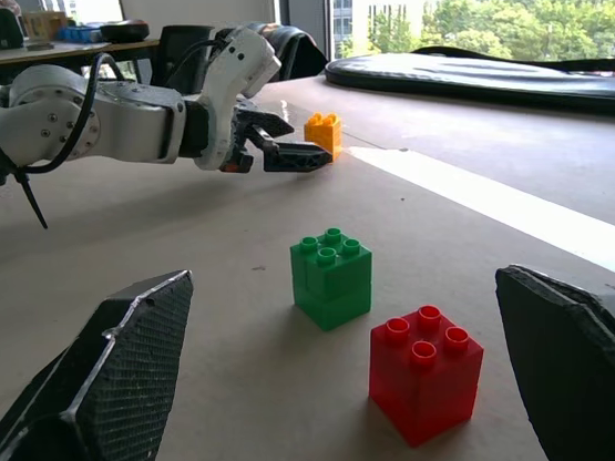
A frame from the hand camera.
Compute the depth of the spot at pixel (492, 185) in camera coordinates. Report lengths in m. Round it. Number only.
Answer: 0.37
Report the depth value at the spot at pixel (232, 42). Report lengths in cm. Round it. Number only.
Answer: 36
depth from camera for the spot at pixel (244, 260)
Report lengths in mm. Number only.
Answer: 290
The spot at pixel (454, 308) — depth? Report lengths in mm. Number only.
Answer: 236
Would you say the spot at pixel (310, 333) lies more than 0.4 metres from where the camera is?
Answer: no
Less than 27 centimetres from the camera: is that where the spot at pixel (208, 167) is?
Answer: no
